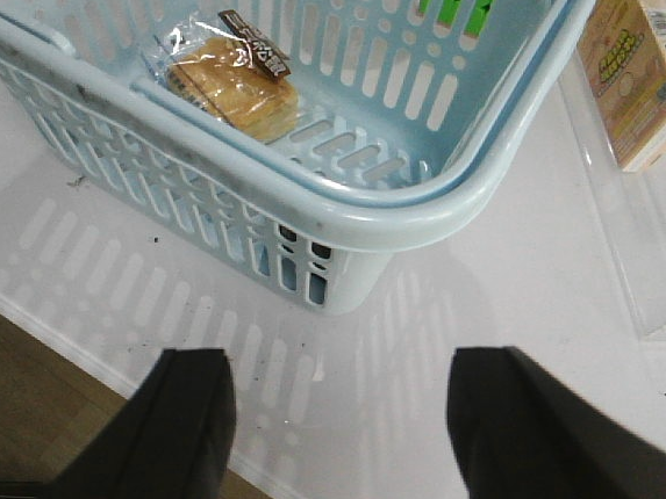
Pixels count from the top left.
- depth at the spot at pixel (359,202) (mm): 208
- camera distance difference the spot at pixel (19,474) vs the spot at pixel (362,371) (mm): 642
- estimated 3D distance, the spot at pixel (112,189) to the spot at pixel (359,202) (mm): 249
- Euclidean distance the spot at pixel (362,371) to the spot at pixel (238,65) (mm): 229
